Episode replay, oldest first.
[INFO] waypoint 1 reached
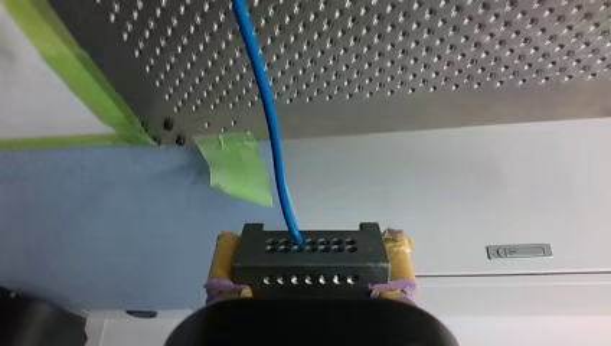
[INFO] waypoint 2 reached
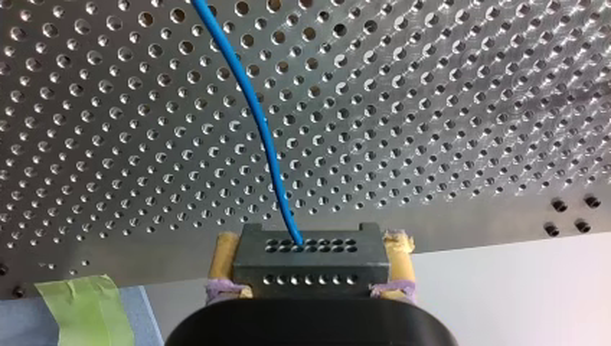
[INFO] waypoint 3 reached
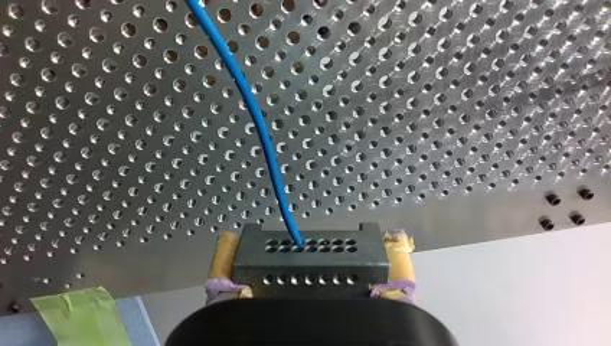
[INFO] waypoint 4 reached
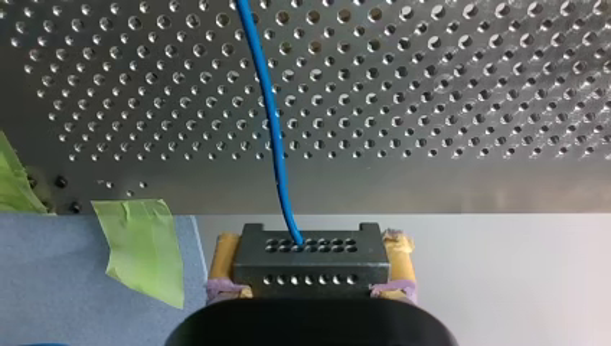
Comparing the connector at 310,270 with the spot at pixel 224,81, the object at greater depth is the spot at pixel 224,81.
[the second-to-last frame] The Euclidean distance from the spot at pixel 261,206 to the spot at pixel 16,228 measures 19.7 cm.
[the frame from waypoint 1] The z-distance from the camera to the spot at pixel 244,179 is 53.8 cm.
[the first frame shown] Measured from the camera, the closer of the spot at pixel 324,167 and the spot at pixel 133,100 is the spot at pixel 133,100.
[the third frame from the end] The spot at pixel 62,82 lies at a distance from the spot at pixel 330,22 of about 18.1 cm.
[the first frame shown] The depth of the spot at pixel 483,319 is 93.5 cm.
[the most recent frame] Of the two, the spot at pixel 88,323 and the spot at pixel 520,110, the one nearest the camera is the spot at pixel 520,110.
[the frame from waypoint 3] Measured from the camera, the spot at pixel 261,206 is 36.1 cm away.
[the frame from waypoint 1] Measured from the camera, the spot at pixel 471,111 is 44.2 cm away.
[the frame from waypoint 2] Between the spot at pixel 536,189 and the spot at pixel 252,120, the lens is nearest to the spot at pixel 252,120.
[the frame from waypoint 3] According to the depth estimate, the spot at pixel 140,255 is 38.0 cm from the camera.
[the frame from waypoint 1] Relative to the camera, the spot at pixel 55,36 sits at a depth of 36.2 cm.
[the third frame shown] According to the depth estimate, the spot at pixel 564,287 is 48.2 cm from the camera.
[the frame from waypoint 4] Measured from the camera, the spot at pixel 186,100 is 33.0 cm away.
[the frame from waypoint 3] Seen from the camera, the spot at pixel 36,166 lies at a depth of 31.8 cm.
